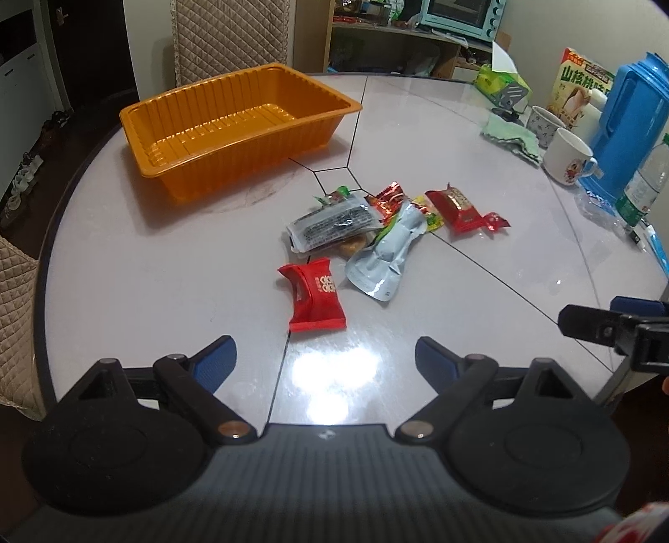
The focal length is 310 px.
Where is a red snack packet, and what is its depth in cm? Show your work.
Position in the image: (317, 306)
Endpoints: (305, 264), (318, 329)
Size in pixels = √((318 - 305)² + (329 - 264)²) = 66 px
Actual size ≈ 5.4 cm
Depth = focal length × actual size / size in pixels = 310 × 5.4 / 66 = 25.4 cm
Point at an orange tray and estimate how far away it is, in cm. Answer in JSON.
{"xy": [198, 136], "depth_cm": 40.3}
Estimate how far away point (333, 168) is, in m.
0.38
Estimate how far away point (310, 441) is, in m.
0.06
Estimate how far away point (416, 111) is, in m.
0.52
